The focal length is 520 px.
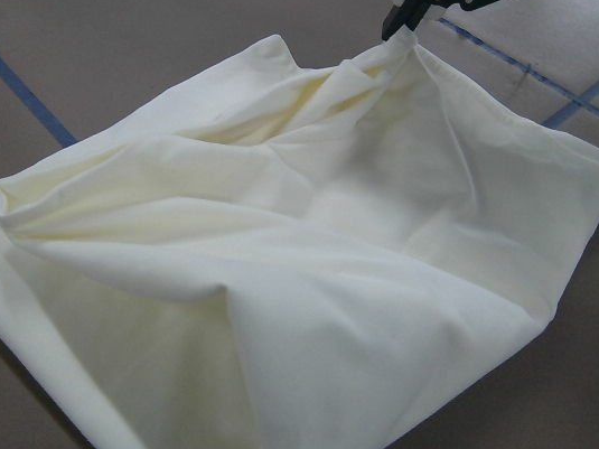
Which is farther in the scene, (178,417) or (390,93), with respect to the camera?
(390,93)

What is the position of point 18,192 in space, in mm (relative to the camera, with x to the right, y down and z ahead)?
(-149, -17, 270)

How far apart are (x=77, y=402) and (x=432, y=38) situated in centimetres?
45.3

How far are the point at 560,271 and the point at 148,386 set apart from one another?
25.5 centimetres

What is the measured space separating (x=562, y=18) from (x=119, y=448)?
0.638m

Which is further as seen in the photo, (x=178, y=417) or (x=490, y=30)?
(x=490, y=30)

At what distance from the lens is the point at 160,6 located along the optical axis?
1.517 ft

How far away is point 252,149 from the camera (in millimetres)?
323

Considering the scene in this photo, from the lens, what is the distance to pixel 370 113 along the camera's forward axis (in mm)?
377

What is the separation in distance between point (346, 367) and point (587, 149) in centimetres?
28.5

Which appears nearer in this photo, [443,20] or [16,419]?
[16,419]

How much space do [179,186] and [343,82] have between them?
0.136 metres

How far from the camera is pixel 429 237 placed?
0.320 meters

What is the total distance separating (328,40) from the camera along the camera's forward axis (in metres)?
0.476

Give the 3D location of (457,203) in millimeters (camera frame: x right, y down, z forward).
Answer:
(101, -14, 338)

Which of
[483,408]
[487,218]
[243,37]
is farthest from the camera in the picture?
[243,37]

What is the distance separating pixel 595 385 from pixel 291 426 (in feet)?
0.615

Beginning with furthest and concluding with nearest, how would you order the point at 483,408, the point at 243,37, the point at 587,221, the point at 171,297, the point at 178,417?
the point at 243,37
the point at 587,221
the point at 483,408
the point at 178,417
the point at 171,297

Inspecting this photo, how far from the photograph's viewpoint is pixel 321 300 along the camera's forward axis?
0.195 metres

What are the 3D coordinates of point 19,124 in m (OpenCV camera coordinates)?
(-0.182, -0.065, 0.330)

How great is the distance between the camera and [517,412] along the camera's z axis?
10.34 inches

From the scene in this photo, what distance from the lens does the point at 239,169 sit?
311 mm

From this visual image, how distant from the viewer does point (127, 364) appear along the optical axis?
237 millimetres
